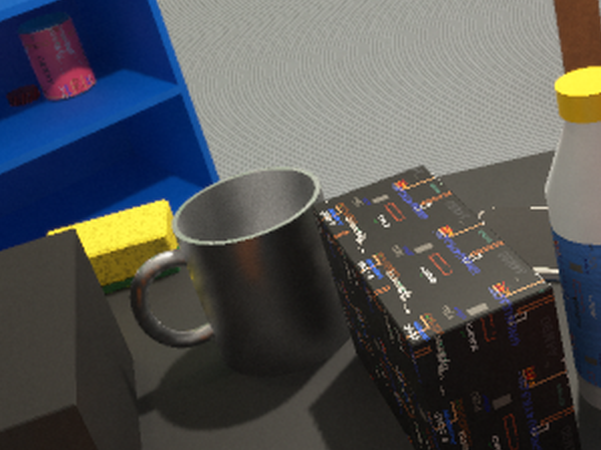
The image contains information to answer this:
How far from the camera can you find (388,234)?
1.592ft

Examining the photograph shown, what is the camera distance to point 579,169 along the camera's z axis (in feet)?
1.383

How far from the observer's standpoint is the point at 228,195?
618 mm

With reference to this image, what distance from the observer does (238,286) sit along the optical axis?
1.826 feet

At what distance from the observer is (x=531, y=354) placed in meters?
0.420

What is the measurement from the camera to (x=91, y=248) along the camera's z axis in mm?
721

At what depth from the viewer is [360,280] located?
0.465 m
